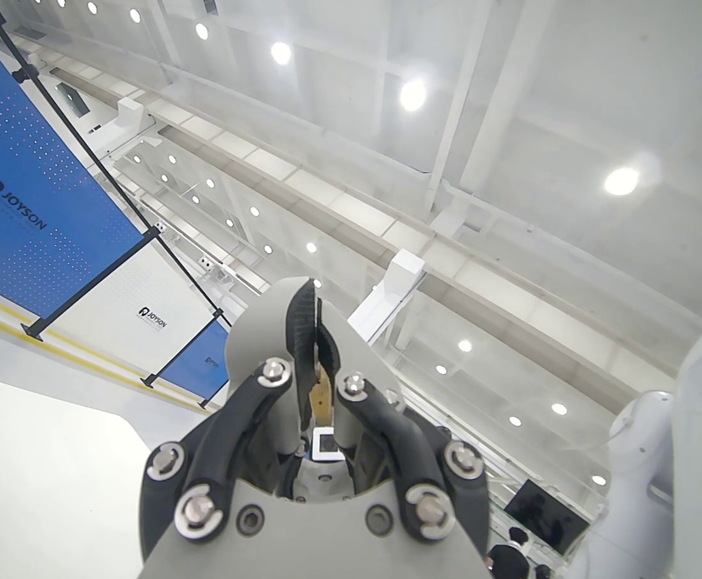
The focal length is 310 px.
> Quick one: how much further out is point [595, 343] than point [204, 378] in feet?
around 5.9 feet
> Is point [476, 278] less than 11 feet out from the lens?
no
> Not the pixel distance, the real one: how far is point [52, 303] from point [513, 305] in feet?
around 21.9 feet
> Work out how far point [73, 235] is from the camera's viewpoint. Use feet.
around 6.0 feet
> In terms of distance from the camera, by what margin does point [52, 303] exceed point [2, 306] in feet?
around 0.9 feet
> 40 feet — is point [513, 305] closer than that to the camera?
yes
